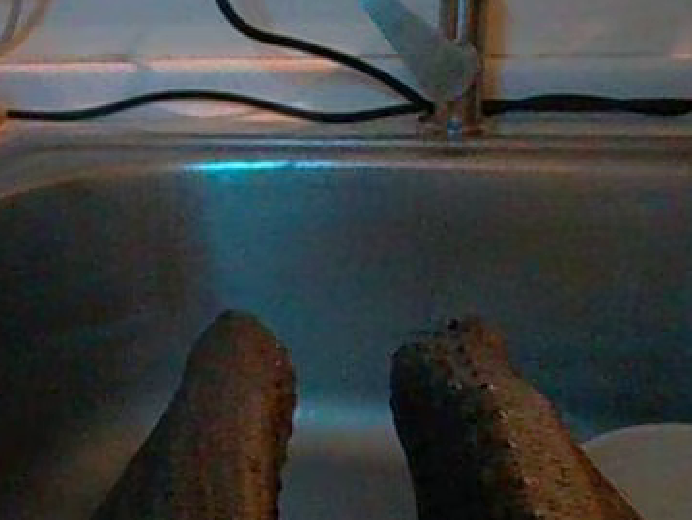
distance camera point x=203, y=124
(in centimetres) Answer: It's roughly 50.3 centimetres from the lens.
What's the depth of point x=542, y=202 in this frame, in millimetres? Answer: Close to 425 millimetres.
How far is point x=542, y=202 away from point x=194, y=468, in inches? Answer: approx 15.0 inches
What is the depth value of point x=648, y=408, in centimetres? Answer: Maybe 44.3 centimetres.
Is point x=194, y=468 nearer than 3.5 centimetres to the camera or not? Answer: no
